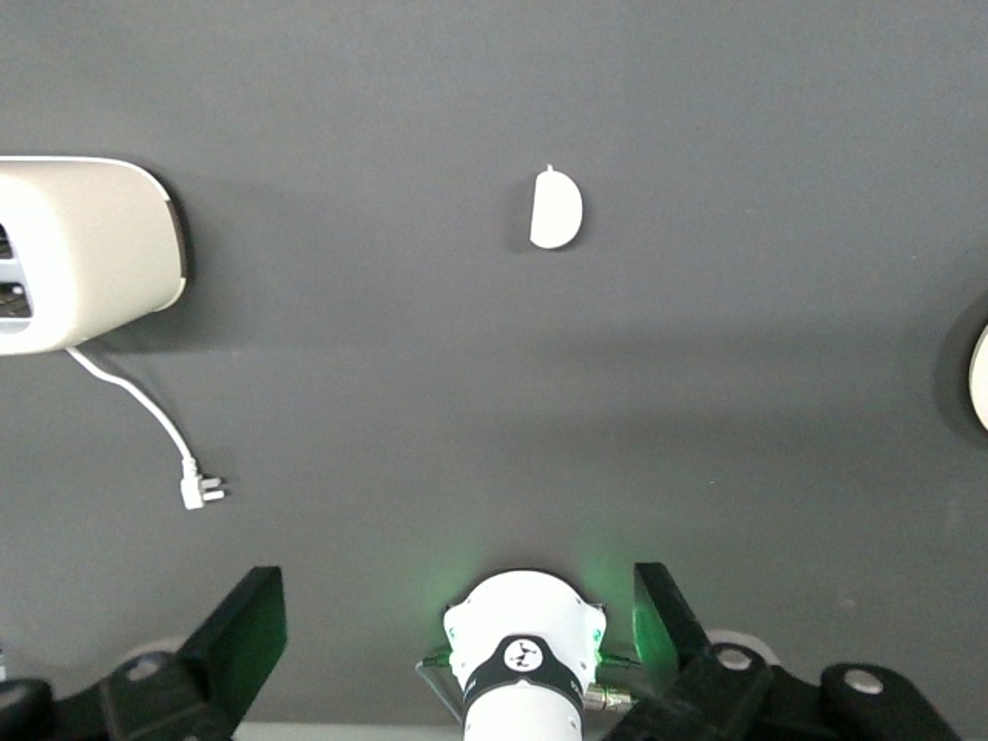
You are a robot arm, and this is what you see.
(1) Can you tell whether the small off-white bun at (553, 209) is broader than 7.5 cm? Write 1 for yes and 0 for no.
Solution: 0
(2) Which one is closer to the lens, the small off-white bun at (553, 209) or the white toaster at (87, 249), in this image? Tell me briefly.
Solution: The white toaster, I think.
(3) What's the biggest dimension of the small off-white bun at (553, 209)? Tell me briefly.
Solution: It comes to about 6.7 cm.
